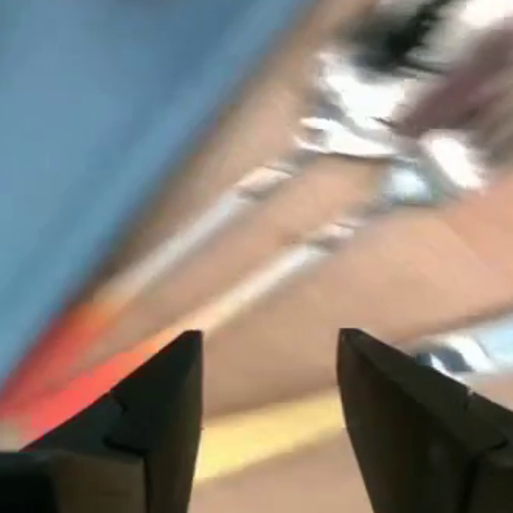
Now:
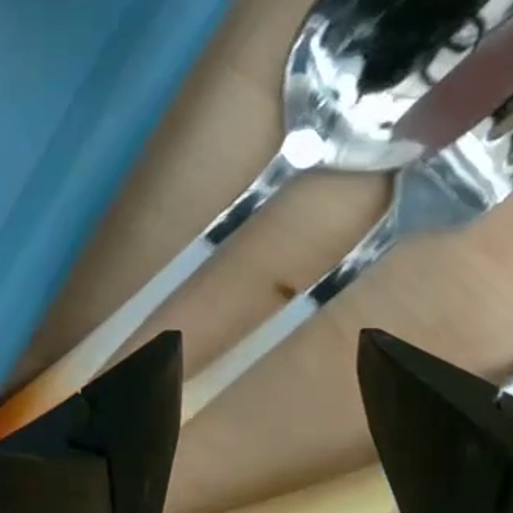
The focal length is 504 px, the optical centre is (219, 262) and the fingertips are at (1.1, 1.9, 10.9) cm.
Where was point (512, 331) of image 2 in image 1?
[464, 293]
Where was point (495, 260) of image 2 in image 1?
[459, 234]
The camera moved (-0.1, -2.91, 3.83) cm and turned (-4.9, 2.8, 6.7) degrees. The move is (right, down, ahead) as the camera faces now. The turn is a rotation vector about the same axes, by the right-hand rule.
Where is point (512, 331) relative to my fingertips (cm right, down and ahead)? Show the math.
In image 1: (464, 293)
Lens distortion: small
With the camera's turn undone = (464, 293) rotated by (4.9, -2.8, -6.7) degrees = (434, 223)
Disparity in y = 223 - 331 = -108 px
Pixels from centre = 223 - 262 = -39 px
Depth = (focal length * move down - pixels from centre * move ahead) / disparity = (504 * (-2.91) - (-39) * 3.83) / (-108) = (-1466.64 - (-149.37)) / (-108) = -1317.27 / (-108) = 12.2 cm
Right of the camera = (x - centre x) * depth / focal length = (512 - 219) * 12.2 / 504 = 7.1 cm
Down from the camera = (y - centre y) * depth / focal length = (331 - 262) * 12.2 / 504 = 1.7 cm
Offset = (right, down, depth) - fingertips = (7.1, 1.7, 12.2) - (1.1, 1.9, 10.9) = (6.0, -0.2, 1.3) cm
Would the fingertips close on that exact spot? no
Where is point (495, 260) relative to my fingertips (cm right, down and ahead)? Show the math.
In image 1: (459, 234)
Lens distortion: small
With the camera's turn undone = (459, 234) rotated by (4.9, -2.8, -6.7) degrees = (425, 165)
Disparity in y = 165 - 260 = -95 px
Pixels from centre = 165 - 262 = -97 px
Depth = (focal length * move down - pixels from centre * move ahead) / disparity = (504 * (-2.91) - (-97) * 3.83) / (-95) = (-1466.64 - (-371.51)) / (-95) = -1095.13 / (-95) = 11.5 cm
Right of the camera = (x - centre x) * depth / focal length = (495 - 219) * 11.5 / 504 = 6.3 cm
Down from the camera = (y - centre y) * depth / focal length = (260 - 262) * 11.5 / 504 = 0.0 cm
Offset = (right, down, depth) - fingertips = (6.3, 0.0, 11.5) - (1.1, 1.9, 10.9) = (5.2, -1.9, 0.6) cm
Would the fingertips close on that exact spot? no
